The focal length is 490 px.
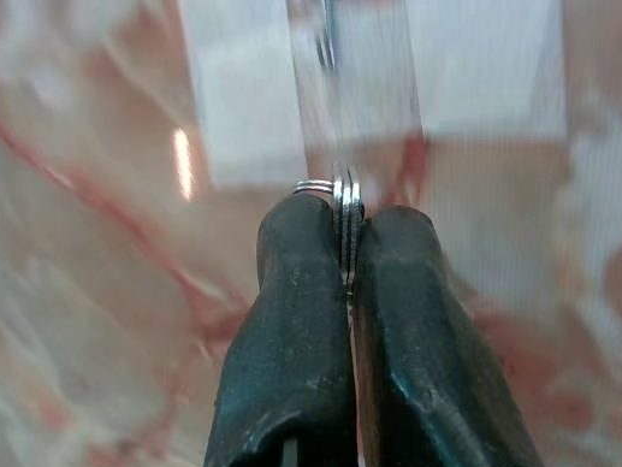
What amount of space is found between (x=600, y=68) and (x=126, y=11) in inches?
5.37

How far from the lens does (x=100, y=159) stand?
0.570 feet

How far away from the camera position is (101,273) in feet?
0.632

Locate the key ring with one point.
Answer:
[341, 202]

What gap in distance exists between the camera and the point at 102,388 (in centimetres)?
21.5

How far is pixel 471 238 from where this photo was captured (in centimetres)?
13.6

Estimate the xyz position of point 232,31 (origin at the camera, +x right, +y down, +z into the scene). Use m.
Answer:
(-0.023, -0.059, 0.140)

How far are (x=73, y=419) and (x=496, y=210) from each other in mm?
211

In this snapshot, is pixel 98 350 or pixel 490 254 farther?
pixel 98 350

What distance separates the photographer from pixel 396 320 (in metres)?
0.064

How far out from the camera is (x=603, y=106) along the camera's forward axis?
0.377 ft

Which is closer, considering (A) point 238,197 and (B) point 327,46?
(B) point 327,46

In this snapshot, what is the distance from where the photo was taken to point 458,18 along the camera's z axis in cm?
11.9

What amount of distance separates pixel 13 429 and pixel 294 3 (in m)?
0.252

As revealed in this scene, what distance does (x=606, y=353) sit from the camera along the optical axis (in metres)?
0.134

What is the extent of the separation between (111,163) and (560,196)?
0.145m

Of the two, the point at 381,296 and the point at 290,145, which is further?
the point at 290,145

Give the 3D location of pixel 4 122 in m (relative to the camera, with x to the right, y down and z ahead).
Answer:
(-0.120, -0.043, 0.185)
